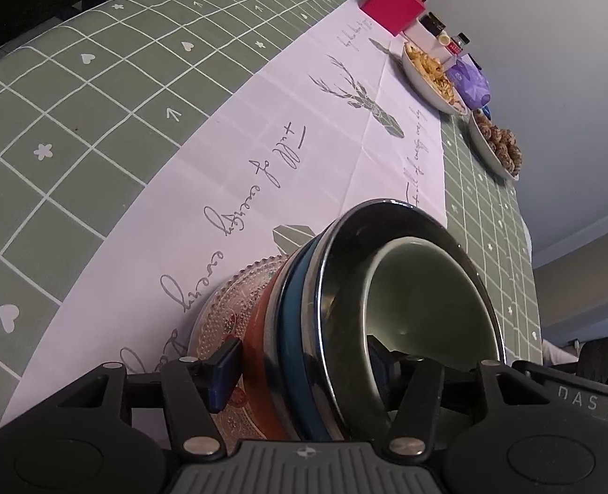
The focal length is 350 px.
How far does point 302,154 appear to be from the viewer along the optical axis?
12.28 inches

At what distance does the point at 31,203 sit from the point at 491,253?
55.8cm

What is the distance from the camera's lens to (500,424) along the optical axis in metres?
0.059

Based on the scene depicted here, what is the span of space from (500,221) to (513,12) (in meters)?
0.738

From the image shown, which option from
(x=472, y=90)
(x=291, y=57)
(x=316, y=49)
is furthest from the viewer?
(x=472, y=90)

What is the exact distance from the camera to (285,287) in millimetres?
119

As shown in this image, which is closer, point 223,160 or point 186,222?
point 186,222

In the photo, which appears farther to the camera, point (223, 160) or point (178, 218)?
point (223, 160)

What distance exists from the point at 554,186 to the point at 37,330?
156.5 centimetres

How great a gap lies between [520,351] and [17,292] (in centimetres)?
56.1

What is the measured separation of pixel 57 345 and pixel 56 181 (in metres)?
0.098

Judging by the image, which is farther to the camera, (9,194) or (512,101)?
(512,101)

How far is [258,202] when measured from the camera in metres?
0.257

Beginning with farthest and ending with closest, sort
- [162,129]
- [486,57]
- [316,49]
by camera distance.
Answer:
[486,57], [316,49], [162,129]

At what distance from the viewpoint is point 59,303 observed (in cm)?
14.9

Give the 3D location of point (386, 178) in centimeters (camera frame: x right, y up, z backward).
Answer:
(9.2, 7.7, -38.1)

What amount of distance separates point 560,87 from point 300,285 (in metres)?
1.272

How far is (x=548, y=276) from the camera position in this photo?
7.479 feet

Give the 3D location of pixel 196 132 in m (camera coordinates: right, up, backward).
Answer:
(-0.083, 0.089, -0.251)

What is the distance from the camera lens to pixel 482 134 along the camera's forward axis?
620 millimetres

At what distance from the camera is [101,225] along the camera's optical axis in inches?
7.11

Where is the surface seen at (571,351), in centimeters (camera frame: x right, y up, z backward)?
(198.5, -74.7, -194.7)

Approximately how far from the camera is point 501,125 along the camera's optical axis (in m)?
1.041
